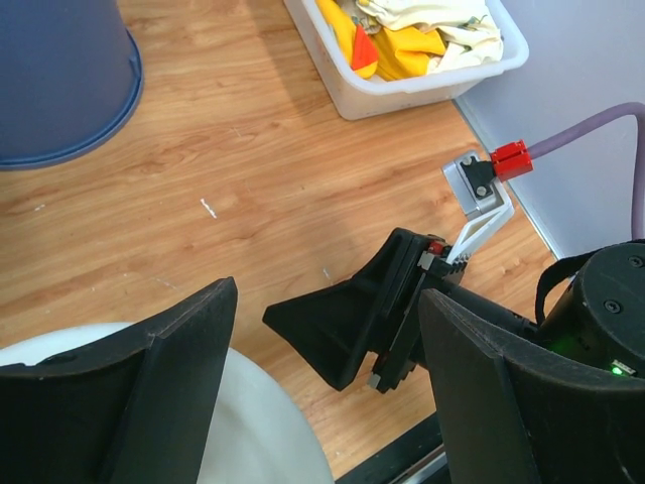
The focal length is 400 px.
Query: How far from the tips of my gripper is the large grey-blue plastic bin at (71, 59)?
[A] 33.0 centimetres
[B] 68.9 centimetres
Result: A
Query: What distance separates the container at (401, 93) from the camera?
[A] 41.0 centimetres
[B] 66.8 centimetres
Result: A
Query: In this wrist-cam shot, is the container at (401, 93) on the left or the right side of the fingers?
[A] right
[B] left
Result: A
